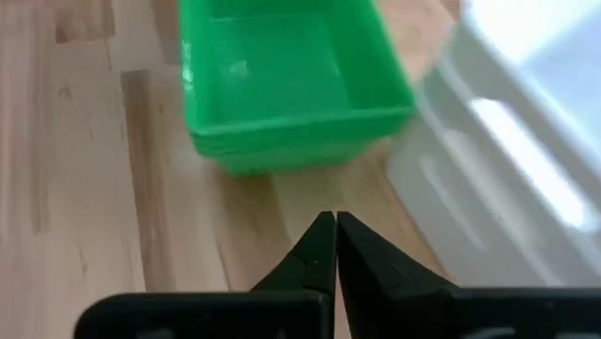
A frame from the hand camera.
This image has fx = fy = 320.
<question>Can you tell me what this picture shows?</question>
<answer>A blurry view of a green container and a white bin on a wooden surface, with black gripper fingers at the bottom edge.</answer>
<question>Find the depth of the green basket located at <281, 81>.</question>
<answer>24.5 centimetres</answer>
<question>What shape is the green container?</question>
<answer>Roughly rectangular, with rounded corners</answer>
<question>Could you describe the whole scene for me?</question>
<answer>A green open-topped container sits on a light wooden surface with some darker strips in it. A white bin is partly visible on the right, and black gripper fingers reach in from the bottom. The whole image is somewhat blurry.</answer>
